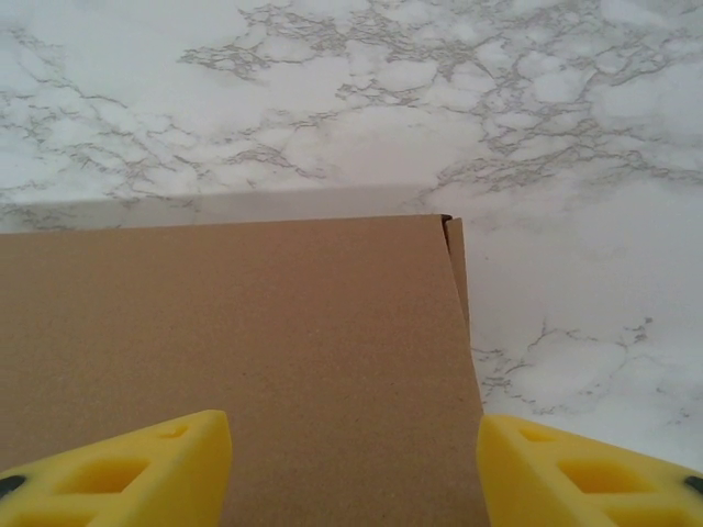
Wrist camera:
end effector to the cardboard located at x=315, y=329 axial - 3.2 in
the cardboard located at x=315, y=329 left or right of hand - Left
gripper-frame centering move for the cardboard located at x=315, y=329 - 0.6 in left, then 1.0 in down
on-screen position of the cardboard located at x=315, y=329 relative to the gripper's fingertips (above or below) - Above
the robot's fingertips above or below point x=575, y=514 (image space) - Above
